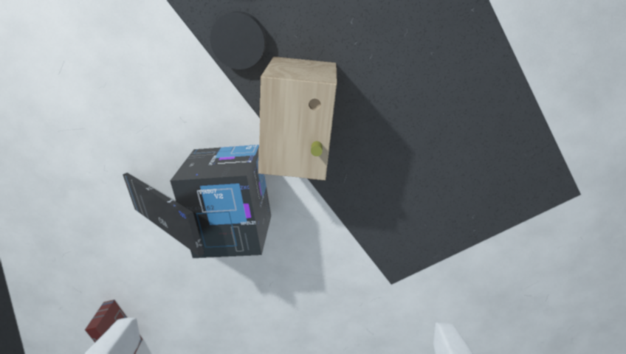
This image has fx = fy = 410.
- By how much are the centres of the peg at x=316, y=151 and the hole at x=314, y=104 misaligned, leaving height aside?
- 0.033 m
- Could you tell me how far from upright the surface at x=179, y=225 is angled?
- 48 deg
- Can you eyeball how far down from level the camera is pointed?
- 62 deg
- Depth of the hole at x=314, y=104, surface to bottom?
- 0.005 m
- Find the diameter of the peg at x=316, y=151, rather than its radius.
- 0.009 m
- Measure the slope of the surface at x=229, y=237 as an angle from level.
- 0 deg
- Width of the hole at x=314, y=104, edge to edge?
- 0.009 m
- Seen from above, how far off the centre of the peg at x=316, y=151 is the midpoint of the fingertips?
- 0.039 m
